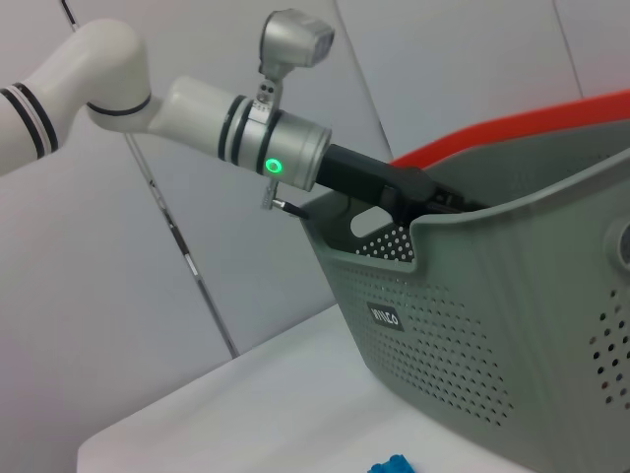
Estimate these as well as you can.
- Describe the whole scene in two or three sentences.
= A white robot arm with a black gripper and a green light ring reaches into a large grey-green perforated plastic basket with a red edge showing along its far side. The basket stands on a white surface in front of pale panelled walls. A small bright blue object is partly visible at the bottom of the photo.
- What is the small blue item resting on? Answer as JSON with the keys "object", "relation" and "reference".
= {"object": "small blue item", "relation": "on", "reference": "white surface"}
- Can you tell me which is farther away, the point at x=353, y=291 or the point near x=472, y=326?
= point at x=353, y=291
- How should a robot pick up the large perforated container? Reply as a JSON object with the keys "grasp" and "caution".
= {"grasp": "hold it by the rim or the handle opening", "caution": "move the other arm's gripper out of it first"}
